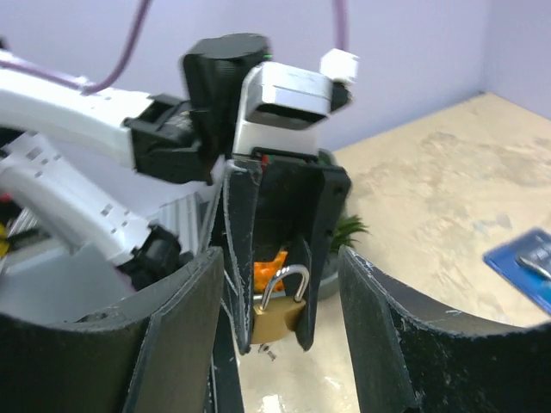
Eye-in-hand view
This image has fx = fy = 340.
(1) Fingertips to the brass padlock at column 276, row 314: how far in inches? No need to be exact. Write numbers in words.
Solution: three inches
